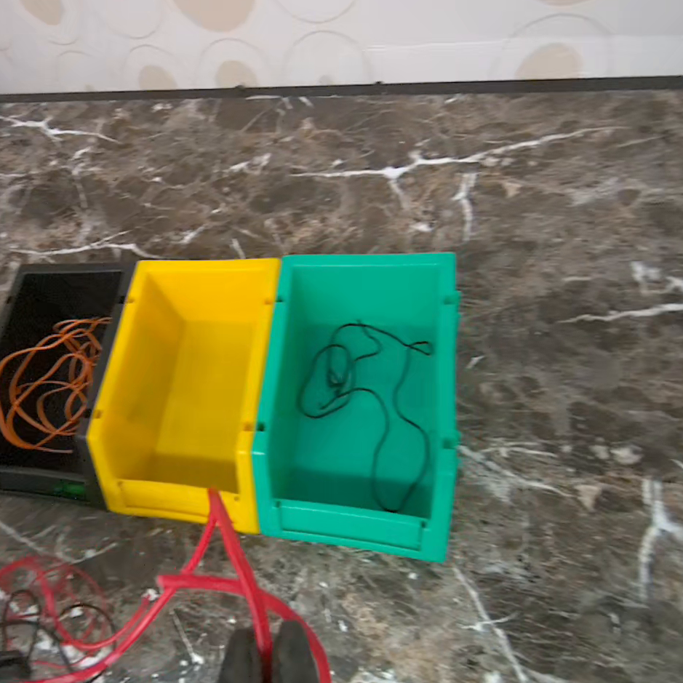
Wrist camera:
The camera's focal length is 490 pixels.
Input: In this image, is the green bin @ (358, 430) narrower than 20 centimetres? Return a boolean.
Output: True
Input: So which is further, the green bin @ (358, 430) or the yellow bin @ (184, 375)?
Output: The yellow bin.
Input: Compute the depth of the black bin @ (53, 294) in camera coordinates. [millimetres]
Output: 449 millimetres.
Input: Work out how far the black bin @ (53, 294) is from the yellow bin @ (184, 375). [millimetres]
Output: 144 millimetres.
